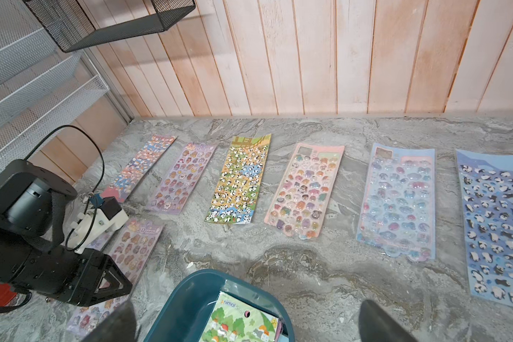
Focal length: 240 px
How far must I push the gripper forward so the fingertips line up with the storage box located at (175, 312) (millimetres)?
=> 143
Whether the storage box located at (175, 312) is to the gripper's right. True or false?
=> false
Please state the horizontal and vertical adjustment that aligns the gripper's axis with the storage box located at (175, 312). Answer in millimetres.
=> 96 to the left / 196 down
